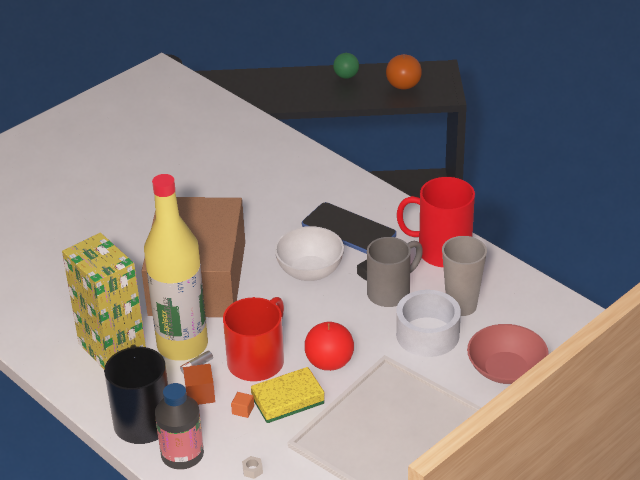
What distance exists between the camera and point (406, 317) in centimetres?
213.6

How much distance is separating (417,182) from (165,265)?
152.9 cm

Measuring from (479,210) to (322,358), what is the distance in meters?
1.895

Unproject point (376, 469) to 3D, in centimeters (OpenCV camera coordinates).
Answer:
(7.6, 30.7, 192.4)

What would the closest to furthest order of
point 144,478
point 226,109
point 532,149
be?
point 144,478, point 226,109, point 532,149

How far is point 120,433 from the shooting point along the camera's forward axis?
197.5 cm

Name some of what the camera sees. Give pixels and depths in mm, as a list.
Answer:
- battery (198, 360): 2079 mm
- tray (381, 424): 1987 mm

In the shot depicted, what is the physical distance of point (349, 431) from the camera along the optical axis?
6.491 feet

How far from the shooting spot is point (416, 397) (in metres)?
2.025

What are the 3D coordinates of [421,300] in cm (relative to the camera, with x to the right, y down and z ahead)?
(15.1, 9.0, 213.4)

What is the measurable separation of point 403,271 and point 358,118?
2111 mm

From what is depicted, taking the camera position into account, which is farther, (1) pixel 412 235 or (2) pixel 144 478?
(1) pixel 412 235

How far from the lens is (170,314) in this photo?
2041 mm

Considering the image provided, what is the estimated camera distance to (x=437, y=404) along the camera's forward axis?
2.014m

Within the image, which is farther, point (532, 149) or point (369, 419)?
point (532, 149)

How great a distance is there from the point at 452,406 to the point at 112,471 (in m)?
1.367

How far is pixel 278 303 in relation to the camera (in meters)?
2.095

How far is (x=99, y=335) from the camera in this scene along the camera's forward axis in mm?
2040
